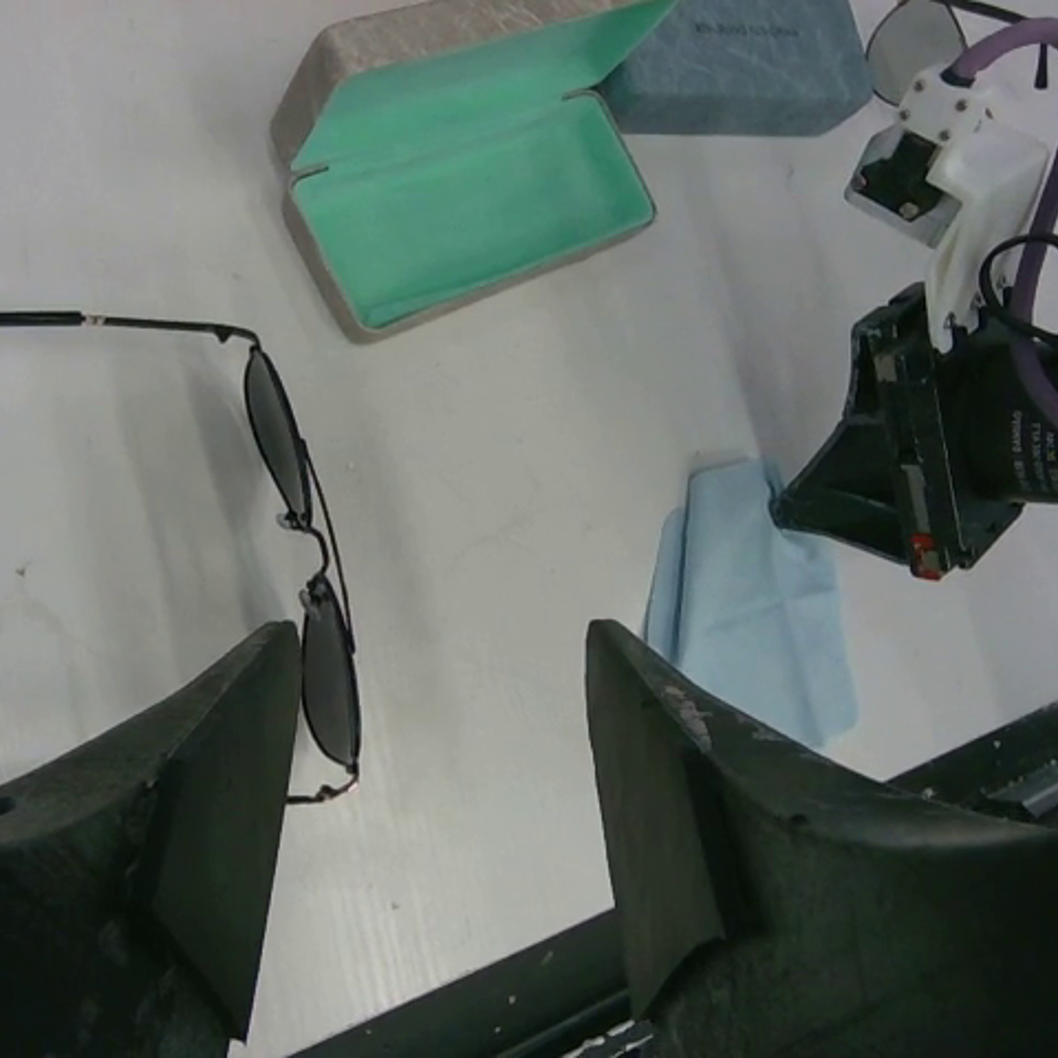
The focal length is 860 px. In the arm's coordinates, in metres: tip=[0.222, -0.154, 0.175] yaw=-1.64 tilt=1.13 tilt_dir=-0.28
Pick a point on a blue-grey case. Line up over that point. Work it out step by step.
Blue-grey case: pixel (730, 67)
Spot straight below the gripper: (247, 672)
Error right in the image: about 0.198 m
Error up in the image: about 0.275 m
Image right, in the arm's axes = (cos(yaw), sin(yaw)) = (cos(-1.64), sin(-1.64)) = (-0.069, -0.998)
Image up, in the arm's axes = (-sin(yaw), cos(yaw)) = (0.998, -0.069)
Move = error right * image right + error up * image up = 0.198 * (-0.069, -0.998) + 0.275 * (0.998, -0.069) = (0.261, -0.217) m
New position = tip + move = (0.222, -0.154) + (0.261, -0.217) = (0.483, -0.371) m
Length of the move = sqrt(0.261^2 + (-0.217)^2) = 0.339 m
Lined up to begin with (within 0.02 m)? 0.339 >= 0.02, so no
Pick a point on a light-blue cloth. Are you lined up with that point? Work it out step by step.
Light-blue cloth: pixel (743, 600)
Spot straight below the gripper: (247, 672)
Error right in the image: about 0.222 m
Error up in the image: about 0.034 m
Image right, in the arm's axes = (cos(yaw), sin(yaw)) = (cos(-1.64), sin(-1.64)) = (-0.069, -0.998)
Image up, in the arm's axes = (-sin(yaw), cos(yaw)) = (0.998, -0.069)
Move = error right * image right + error up * image up = 0.222 * (-0.069, -0.998) + 0.034 * (0.998, -0.069) = (0.019, -0.224) m
New position = tip + move = (0.222, -0.154) + (0.019, -0.224) = (0.241, -0.378) m
Length of the move = sqrt(0.019^2 + (-0.224)^2) = 0.225 m
Lined up (within 0.02 m)? 0.225 >= 0.02, so no
